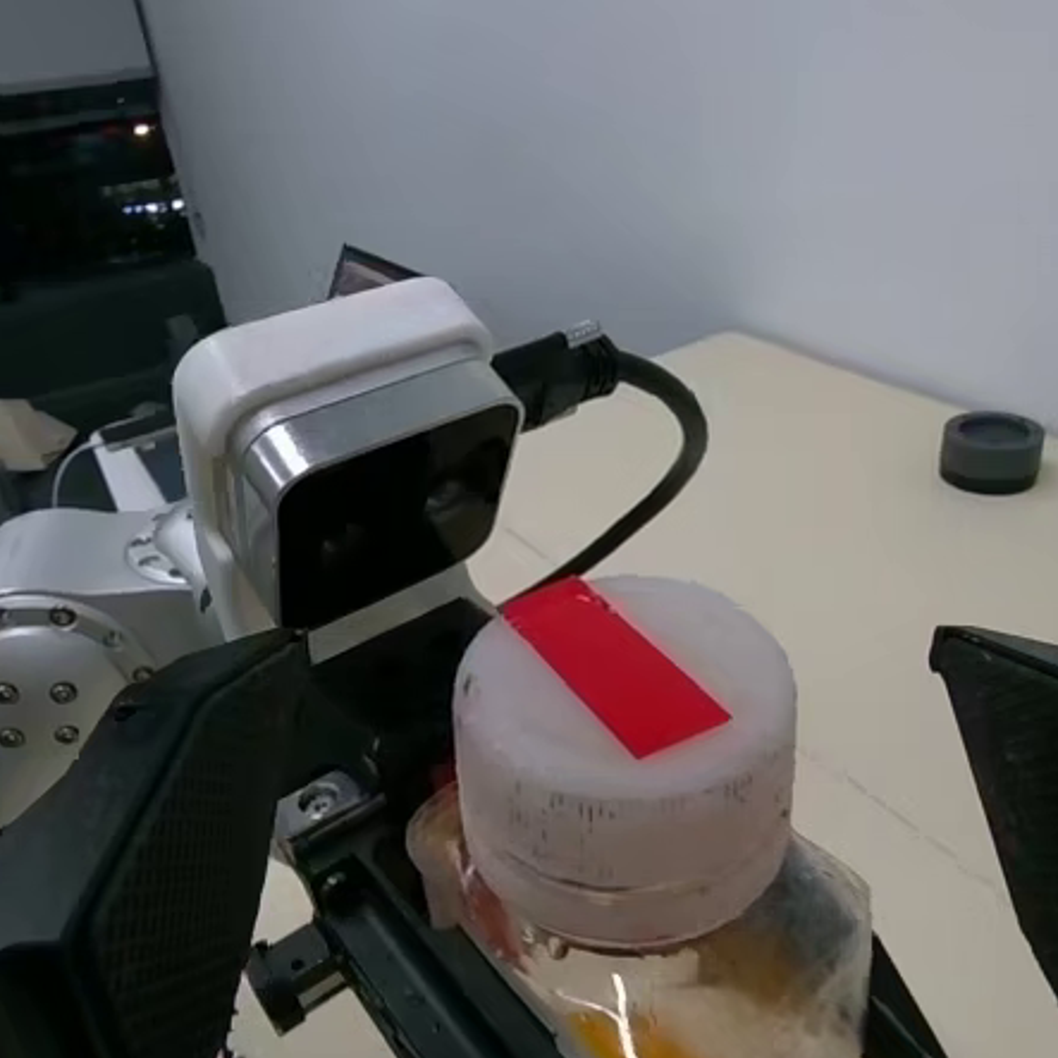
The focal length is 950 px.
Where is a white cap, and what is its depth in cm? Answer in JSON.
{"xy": [614, 849], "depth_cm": 9.2}
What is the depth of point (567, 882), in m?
0.097
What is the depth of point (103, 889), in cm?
6.1
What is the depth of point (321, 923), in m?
0.149
